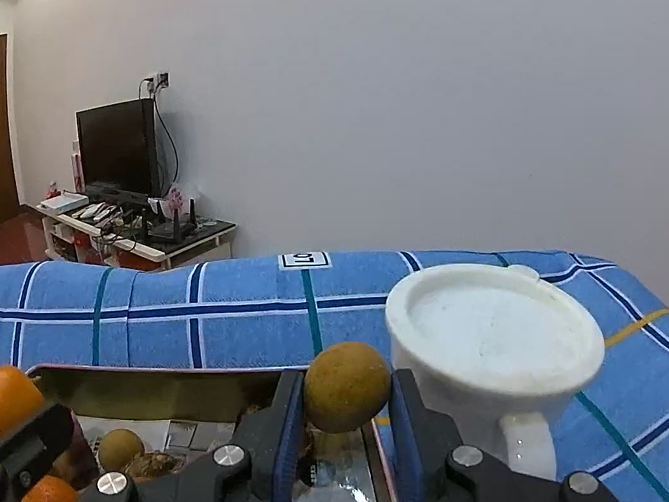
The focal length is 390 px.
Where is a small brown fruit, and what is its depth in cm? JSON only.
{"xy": [347, 394], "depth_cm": 10.9}
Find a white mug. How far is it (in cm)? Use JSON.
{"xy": [495, 345], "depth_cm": 15.3}
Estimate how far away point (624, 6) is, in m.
0.607
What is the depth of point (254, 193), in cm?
144.6
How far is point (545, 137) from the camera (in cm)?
88.3
